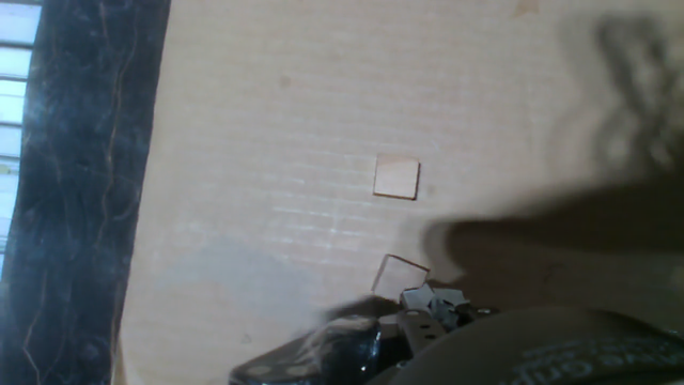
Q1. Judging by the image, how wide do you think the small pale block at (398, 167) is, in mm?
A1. Best guess: 21 millimetres.

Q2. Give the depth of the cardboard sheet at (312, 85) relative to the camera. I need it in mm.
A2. About 256 millimetres from the camera.

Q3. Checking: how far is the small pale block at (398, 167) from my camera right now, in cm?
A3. That's 23.4 centimetres.

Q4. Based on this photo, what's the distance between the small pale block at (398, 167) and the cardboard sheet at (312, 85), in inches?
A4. Looks like 2.6 inches.

